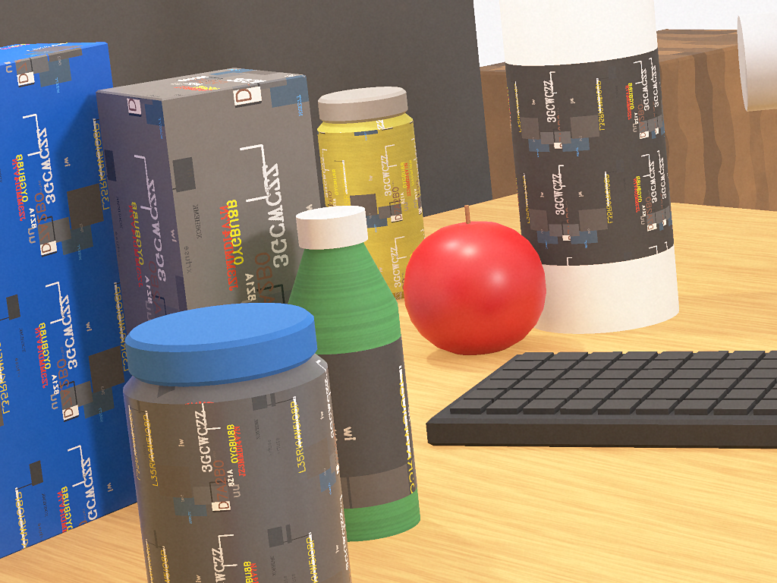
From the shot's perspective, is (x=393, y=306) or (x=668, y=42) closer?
(x=393, y=306)

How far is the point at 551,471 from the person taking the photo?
113.9 cm

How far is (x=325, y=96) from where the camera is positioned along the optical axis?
5.097ft

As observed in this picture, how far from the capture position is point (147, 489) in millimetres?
879

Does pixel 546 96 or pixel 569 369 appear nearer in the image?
pixel 569 369

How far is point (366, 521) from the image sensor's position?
106.3 centimetres

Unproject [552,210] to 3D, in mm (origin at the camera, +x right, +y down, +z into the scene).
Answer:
(93, -46, 1400)

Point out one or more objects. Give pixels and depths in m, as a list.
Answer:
- jar (234, 448): 0.860 m

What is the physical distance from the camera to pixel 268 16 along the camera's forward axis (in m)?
1.805

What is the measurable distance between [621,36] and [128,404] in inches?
22.60

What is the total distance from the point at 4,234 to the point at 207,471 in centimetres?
26.4

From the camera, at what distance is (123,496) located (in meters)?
1.152

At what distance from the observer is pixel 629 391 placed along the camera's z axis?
1.201 m

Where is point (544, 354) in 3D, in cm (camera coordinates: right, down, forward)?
(8.2, 3.3, 129.4)

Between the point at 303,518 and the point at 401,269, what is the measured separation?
0.681 metres

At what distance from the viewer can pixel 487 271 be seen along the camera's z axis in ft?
4.413

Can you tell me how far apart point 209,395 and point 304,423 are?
37mm
